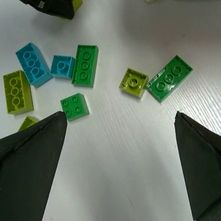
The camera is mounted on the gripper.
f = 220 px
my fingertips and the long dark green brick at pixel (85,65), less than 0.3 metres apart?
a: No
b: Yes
b

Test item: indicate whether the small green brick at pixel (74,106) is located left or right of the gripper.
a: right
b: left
b

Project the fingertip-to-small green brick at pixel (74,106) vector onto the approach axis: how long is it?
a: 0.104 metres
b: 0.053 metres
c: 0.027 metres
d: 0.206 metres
a

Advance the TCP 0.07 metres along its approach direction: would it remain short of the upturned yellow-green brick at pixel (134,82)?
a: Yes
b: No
a

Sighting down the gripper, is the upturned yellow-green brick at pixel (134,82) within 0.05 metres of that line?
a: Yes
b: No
b

